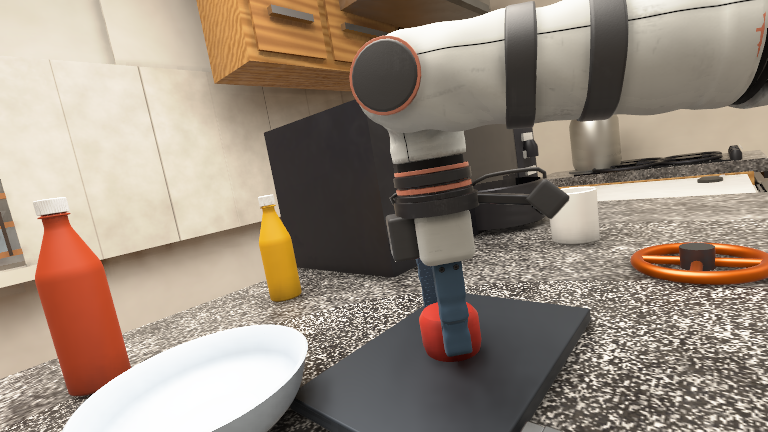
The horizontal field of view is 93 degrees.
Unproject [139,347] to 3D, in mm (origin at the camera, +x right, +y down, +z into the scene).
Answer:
(-351, 189, 525)

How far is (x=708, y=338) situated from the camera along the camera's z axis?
1.061 ft

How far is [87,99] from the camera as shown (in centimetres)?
149.4

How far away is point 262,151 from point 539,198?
78.16 inches

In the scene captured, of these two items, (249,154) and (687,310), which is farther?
(249,154)

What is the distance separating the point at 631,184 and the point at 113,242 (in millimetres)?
2193

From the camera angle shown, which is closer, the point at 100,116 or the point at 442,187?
the point at 442,187

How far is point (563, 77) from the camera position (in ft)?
0.605

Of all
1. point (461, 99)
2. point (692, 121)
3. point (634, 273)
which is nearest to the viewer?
point (461, 99)

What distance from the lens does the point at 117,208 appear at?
1.556 meters

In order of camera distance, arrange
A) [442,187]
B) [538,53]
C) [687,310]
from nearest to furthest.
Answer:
1. [538,53]
2. [442,187]
3. [687,310]

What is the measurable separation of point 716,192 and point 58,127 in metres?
2.316

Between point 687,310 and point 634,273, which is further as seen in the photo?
point 634,273

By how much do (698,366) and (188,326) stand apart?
0.630 m

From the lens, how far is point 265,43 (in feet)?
4.836

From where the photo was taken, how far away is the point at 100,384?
0.408 m

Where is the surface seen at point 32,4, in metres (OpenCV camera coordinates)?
(-1.405, -0.845, 1.463)

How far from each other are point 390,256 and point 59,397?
460 mm

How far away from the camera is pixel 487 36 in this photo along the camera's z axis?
0.639 feet

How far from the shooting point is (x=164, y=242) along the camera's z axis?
1683mm

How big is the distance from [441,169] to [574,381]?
203 mm

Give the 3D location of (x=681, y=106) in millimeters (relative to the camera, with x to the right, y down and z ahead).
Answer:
(154, -56, 189)

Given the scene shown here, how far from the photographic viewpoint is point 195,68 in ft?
6.024
